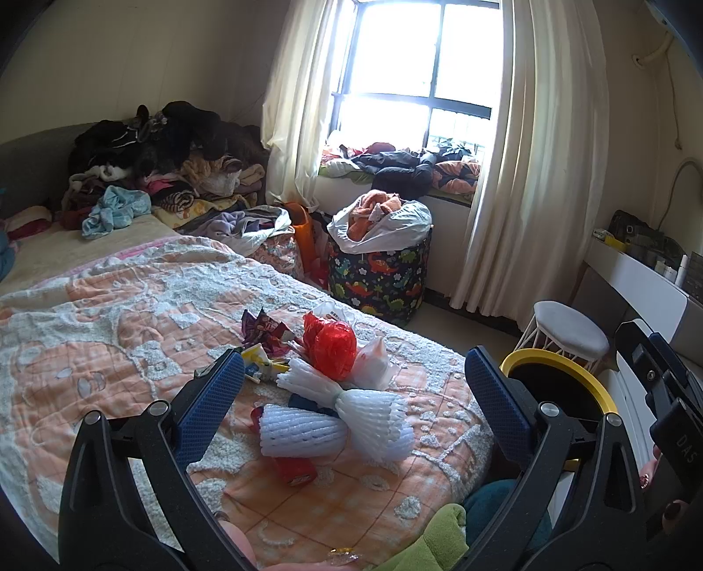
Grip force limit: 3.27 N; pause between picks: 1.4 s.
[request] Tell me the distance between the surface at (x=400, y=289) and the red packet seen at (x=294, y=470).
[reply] About 112.8 centimeters
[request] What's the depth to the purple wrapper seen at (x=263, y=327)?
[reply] About 34.1 centimeters
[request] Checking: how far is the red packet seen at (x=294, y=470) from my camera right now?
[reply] About 18.9 centimeters
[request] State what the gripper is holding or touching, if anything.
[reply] The jaws are open and don't appear to be holding anything.
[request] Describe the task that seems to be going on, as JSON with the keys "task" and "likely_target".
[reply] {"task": "clearing packaging waste off the bed", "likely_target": "yellow-rimmed bin"}
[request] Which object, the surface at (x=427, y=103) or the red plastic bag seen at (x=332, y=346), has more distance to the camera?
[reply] The surface at (x=427, y=103)
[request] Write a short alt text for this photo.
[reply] A cluttered bedroom with packaging scraps on a patterned bedspread, piles of clothes and a bright curtained window.
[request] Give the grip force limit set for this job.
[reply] The grip force limit is 3.27 N.
